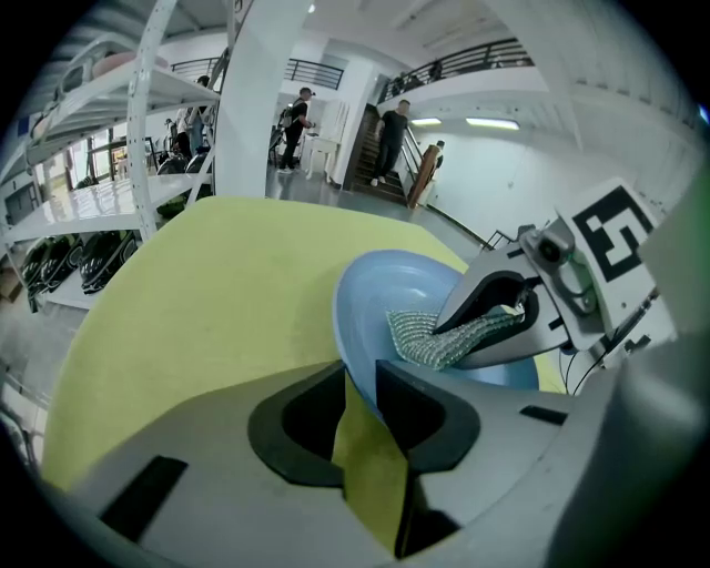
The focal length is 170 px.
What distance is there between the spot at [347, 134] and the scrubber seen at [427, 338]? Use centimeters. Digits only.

302.0

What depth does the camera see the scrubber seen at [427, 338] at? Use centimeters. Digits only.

14.5

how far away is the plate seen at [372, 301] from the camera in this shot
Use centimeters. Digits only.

18.7

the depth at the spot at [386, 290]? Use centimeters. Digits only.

20.8

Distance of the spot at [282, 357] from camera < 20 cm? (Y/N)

Y.

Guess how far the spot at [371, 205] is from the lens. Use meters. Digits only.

2.318

